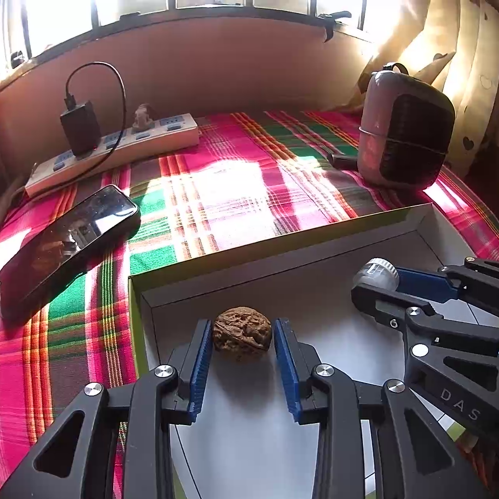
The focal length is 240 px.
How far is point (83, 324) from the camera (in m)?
0.134
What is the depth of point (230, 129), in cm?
31.3
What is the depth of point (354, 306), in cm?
14.2
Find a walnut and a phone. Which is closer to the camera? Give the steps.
Walnut: at (241, 334), depth ≈ 10.7 cm
Phone: at (51, 260), depth ≈ 15.3 cm
Depths: 10.7 < 15.3
Answer: walnut
